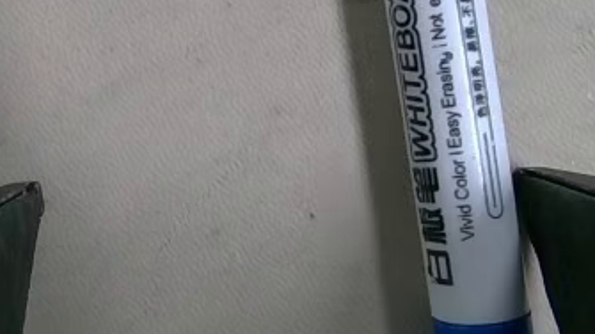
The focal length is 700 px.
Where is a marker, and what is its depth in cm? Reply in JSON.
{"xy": [439, 98], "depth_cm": 9.6}
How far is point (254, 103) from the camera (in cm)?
10.8
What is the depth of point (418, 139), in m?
0.097
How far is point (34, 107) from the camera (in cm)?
10.8
